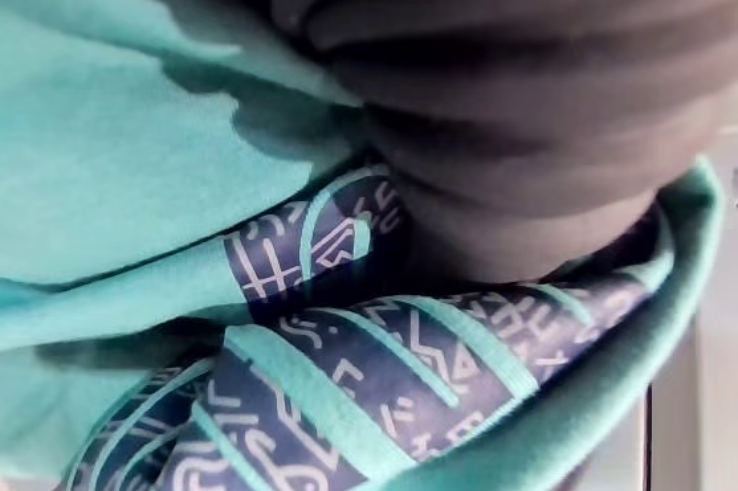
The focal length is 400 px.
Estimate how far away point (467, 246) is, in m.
0.068
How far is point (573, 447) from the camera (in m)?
0.063
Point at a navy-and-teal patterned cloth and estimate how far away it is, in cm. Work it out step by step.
Pixel: (318, 400)
Opposite edges: (277, 210), (406, 468)
Size in the image = sqrt((406 - 277)**2 + (468 - 210)**2) = 288 px
Physical size ~ 5.1 cm
Depth = focal length * physical size / size in the image = 400 * 5.1 / 288 = 7.1 cm
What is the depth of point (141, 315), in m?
0.076
